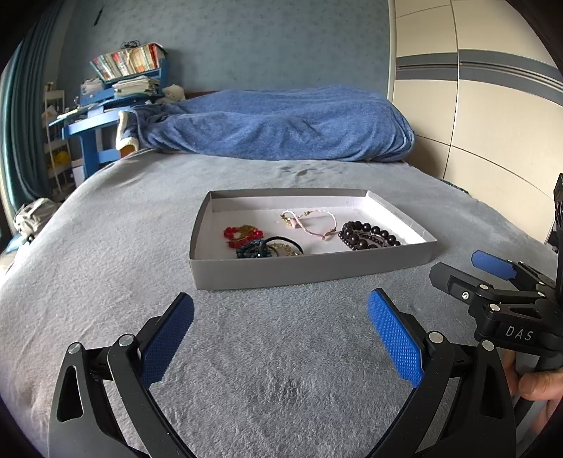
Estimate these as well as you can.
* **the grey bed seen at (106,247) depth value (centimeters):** 23
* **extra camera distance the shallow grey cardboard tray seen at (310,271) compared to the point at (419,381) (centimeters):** 15
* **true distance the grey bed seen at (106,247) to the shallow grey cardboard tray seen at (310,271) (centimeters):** 28
